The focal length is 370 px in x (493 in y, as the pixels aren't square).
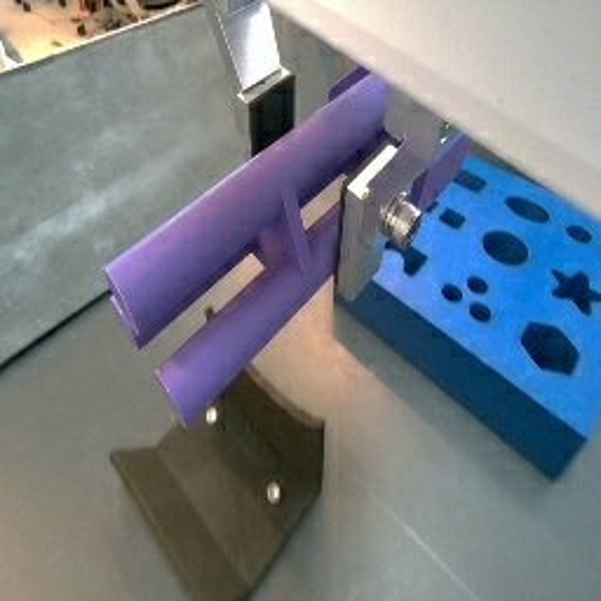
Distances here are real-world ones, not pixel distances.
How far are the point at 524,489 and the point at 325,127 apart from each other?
27.7 centimetres

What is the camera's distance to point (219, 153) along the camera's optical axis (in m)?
0.498

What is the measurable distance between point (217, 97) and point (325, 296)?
0.898 ft

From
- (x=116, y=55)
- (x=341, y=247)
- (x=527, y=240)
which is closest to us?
(x=341, y=247)

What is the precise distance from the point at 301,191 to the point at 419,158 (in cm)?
3.7

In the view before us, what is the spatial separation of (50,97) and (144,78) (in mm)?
108

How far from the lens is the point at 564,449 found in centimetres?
26.6

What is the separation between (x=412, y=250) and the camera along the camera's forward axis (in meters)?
0.368

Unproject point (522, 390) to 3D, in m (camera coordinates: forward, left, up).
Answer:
(0.273, -0.172, -0.051)

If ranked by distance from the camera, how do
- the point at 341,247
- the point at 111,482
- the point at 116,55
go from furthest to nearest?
the point at 116,55
the point at 111,482
the point at 341,247

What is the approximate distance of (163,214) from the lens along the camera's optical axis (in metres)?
0.451

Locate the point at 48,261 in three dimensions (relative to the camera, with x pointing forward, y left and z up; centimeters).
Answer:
(38.6, 26.1, 3.1)

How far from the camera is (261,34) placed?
0.129 metres

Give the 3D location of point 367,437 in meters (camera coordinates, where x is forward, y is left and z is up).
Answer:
(0.310, -0.063, -0.087)

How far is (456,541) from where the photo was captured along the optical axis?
0.263 metres

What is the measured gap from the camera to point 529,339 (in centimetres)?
31.8

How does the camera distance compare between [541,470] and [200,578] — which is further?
[541,470]

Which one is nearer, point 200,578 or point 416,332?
point 200,578

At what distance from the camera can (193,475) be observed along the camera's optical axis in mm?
289

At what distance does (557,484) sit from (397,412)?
12.5 cm

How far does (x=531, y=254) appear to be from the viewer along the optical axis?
1.166 feet

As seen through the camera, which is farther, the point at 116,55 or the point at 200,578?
the point at 116,55

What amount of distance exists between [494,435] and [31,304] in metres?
0.453
